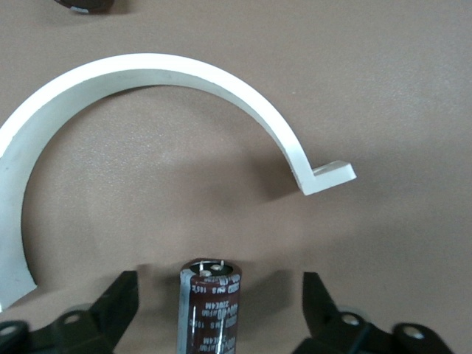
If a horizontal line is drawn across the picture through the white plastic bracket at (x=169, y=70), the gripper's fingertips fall below it.
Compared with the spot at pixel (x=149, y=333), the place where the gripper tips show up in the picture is higher.
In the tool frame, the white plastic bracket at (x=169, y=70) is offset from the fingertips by 20 mm left, 114 mm up and 27 mm back.
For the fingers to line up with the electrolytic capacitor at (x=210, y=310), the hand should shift 2 mm left.
